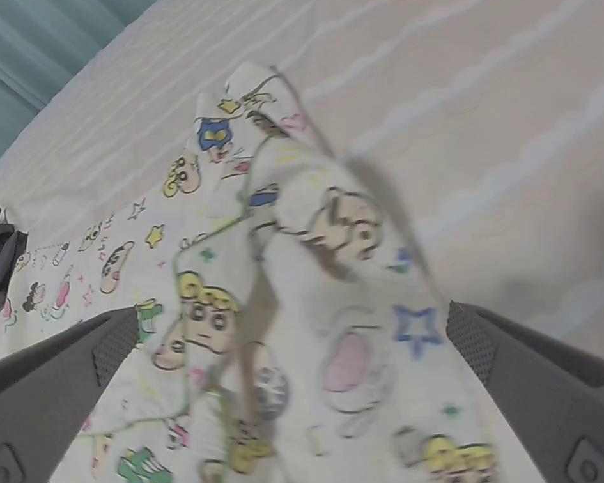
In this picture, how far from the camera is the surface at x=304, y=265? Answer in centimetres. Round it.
18 centimetres.

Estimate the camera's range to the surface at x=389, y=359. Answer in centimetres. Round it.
16 centimetres.

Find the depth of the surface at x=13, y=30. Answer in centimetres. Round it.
92 centimetres.

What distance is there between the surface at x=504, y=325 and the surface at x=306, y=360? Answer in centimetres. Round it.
12 centimetres.

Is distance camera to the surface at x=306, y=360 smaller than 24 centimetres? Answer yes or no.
Yes.

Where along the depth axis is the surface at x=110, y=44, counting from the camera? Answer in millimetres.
866 millimetres.

